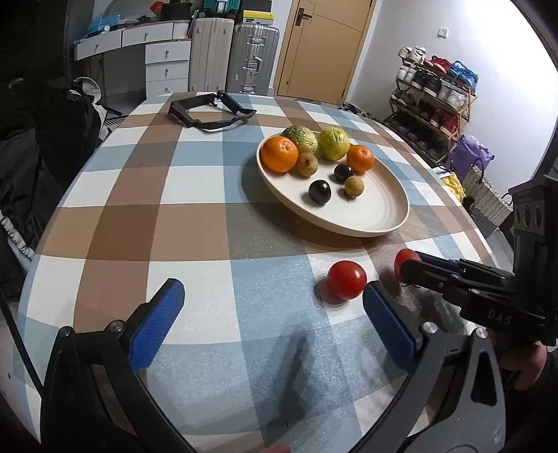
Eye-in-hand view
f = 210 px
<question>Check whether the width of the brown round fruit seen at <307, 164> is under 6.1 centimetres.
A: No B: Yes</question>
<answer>B</answer>
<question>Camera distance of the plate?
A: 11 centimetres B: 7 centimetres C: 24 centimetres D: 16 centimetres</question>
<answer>C</answer>
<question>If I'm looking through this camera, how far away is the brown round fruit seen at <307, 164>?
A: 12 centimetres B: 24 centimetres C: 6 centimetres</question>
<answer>B</answer>
